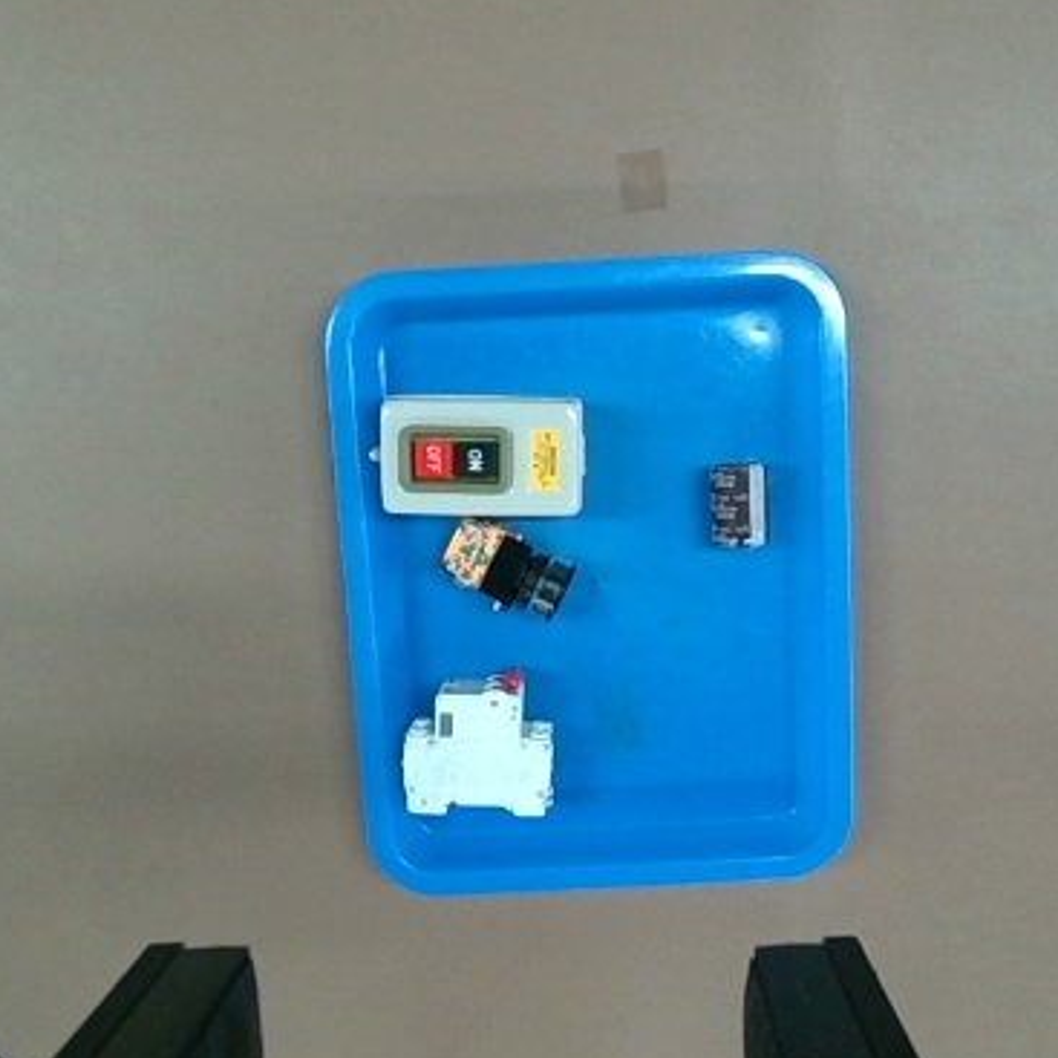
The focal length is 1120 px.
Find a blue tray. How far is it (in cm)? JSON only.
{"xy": [690, 676], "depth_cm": 62.4}
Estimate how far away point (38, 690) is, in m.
0.63
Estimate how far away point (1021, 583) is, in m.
0.61
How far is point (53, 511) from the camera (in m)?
0.61
